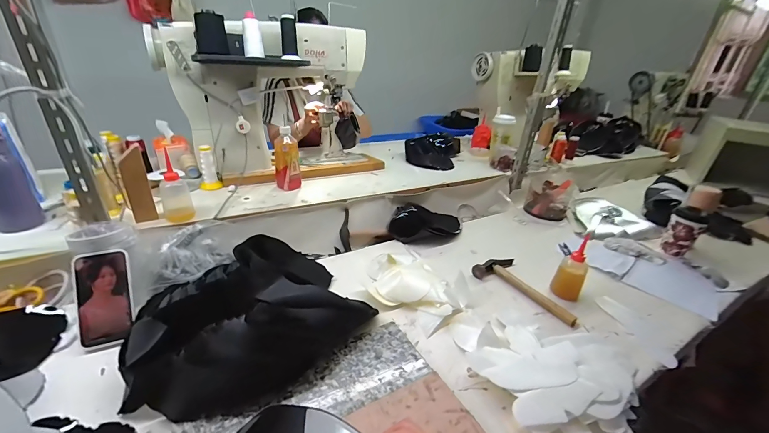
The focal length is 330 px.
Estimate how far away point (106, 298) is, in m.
0.59
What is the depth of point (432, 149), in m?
1.33
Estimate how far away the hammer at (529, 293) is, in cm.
80.4
